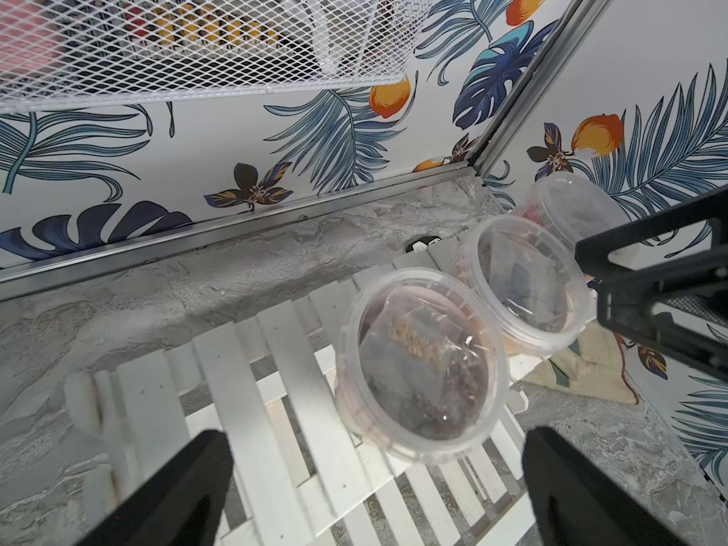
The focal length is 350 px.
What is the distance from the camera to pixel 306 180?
1.897 ft

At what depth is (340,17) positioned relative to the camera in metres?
0.247

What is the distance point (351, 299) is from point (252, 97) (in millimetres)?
315

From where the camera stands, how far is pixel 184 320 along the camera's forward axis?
45.3 centimetres

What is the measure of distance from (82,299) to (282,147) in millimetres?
300

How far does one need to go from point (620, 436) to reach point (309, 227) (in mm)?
577

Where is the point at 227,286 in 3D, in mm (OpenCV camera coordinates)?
(-186, 15, 487)

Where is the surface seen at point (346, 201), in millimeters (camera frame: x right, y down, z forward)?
(-30, -121, 618)

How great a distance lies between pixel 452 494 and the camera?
0.317 metres

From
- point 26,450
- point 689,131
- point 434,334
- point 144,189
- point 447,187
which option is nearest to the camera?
point 434,334

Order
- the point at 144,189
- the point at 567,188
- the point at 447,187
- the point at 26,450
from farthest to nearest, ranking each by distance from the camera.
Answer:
the point at 447,187 > the point at 144,189 > the point at 26,450 > the point at 567,188

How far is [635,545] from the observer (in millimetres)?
63

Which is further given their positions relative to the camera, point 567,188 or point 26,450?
point 26,450

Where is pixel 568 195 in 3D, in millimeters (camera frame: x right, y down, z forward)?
(127, -46, 210)

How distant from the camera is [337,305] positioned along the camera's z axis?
21.0 centimetres

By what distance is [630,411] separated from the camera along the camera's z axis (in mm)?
567

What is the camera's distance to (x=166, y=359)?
0.172 metres

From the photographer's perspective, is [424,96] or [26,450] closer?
[26,450]

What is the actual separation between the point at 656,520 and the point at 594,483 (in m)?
0.011

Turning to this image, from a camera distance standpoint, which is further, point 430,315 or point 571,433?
point 571,433

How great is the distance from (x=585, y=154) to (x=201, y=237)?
667mm

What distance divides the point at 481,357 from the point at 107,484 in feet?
0.503

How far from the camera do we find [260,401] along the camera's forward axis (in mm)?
173
